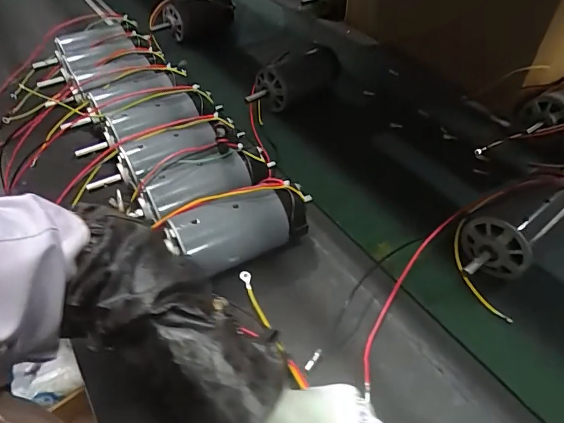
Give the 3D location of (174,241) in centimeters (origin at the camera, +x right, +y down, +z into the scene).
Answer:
(-11.8, 3.3, 45.1)

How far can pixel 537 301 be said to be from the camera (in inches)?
18.32

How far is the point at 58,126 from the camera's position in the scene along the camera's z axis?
61.8cm

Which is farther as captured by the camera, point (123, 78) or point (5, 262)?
point (123, 78)

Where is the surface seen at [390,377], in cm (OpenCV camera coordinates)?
(10.7, 16.3, 41.0)

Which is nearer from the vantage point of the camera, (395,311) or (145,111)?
(395,311)

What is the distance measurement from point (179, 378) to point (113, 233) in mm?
126

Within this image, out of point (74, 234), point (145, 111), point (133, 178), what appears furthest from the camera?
point (145, 111)

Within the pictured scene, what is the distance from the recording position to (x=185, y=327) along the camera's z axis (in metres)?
0.308

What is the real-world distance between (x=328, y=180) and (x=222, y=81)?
1.737 feet

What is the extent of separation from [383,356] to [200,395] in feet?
0.711

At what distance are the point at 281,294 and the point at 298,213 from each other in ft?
0.342

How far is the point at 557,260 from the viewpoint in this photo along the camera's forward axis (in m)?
0.502

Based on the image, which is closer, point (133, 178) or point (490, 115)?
point (133, 178)

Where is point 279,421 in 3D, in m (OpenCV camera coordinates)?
(-0.002, 0.141, 0.278)

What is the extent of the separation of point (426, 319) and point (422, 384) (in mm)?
80

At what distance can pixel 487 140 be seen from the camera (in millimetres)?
699

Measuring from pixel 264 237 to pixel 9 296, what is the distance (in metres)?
0.281

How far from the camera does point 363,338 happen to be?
0.451 m

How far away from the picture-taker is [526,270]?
47.8cm

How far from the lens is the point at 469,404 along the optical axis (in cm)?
39.9

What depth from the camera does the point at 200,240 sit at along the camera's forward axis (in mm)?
468

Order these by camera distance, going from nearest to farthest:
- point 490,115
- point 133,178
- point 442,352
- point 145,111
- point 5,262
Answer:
point 5,262, point 442,352, point 133,178, point 145,111, point 490,115
